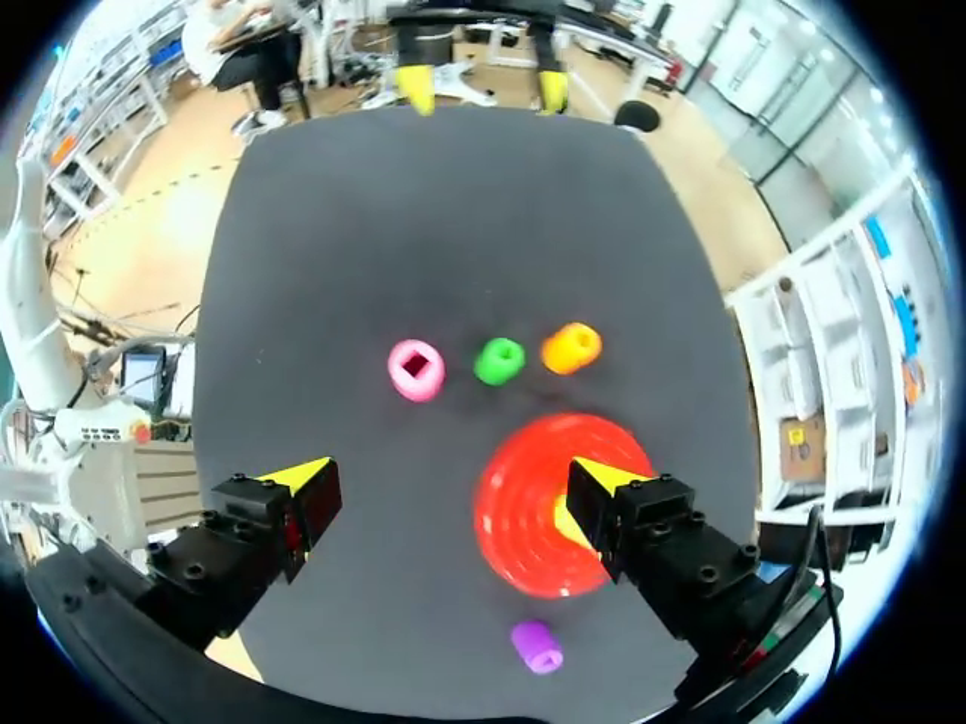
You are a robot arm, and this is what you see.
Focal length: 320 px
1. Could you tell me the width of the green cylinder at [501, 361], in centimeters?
3.1
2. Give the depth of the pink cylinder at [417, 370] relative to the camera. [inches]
9.1
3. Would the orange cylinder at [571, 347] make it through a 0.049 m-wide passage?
yes
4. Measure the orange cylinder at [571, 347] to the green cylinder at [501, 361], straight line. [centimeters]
6.0
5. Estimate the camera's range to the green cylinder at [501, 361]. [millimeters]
226
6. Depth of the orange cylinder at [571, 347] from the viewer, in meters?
0.242
